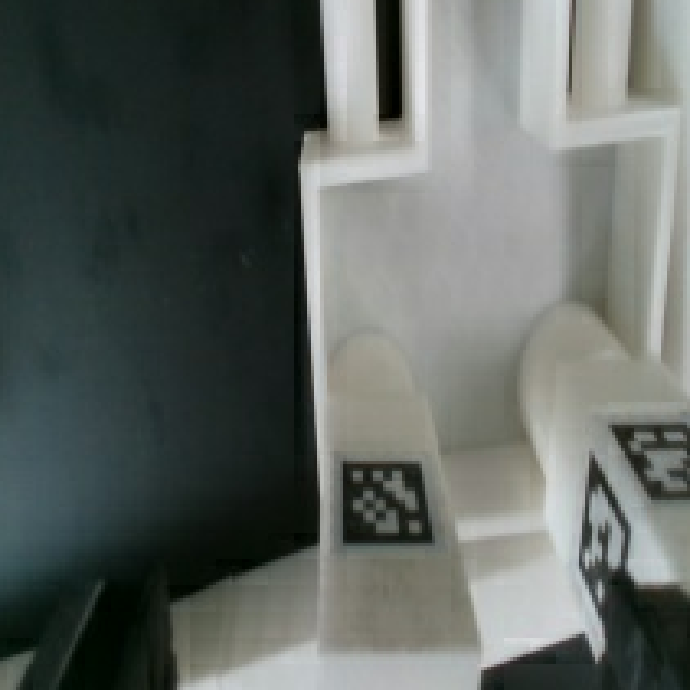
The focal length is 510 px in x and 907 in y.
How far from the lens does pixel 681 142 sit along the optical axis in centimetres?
13.9

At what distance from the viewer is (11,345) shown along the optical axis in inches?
6.92

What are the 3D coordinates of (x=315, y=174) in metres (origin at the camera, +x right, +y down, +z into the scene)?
(-0.008, -0.025, 0.137)

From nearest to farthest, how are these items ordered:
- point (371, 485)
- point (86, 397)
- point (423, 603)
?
point (423, 603) → point (371, 485) → point (86, 397)

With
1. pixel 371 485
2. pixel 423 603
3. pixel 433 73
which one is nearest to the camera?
pixel 423 603

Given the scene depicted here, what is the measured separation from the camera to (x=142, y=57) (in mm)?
157

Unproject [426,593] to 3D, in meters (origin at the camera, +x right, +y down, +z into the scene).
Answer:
(0.016, 0.028, 0.103)

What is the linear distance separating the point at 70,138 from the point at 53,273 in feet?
0.086

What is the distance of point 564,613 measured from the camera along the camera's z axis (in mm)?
168

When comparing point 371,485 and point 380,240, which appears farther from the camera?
point 380,240

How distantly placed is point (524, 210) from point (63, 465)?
16.7 centimetres

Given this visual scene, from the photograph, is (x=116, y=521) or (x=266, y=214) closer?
(x=266, y=214)

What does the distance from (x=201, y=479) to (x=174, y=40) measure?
0.085 meters

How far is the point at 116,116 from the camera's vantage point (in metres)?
0.161

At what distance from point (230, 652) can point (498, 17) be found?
14.3 centimetres

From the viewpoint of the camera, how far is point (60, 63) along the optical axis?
15.7 centimetres

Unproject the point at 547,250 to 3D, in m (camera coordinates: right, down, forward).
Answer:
(0.067, -0.018, 0.170)

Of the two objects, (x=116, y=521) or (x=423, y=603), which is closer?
(x=423, y=603)

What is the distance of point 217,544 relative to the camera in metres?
0.194

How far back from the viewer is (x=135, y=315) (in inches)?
6.87

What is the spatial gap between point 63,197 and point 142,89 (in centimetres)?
3.3

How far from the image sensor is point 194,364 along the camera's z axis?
17.9 centimetres

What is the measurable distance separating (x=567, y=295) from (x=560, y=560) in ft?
0.161
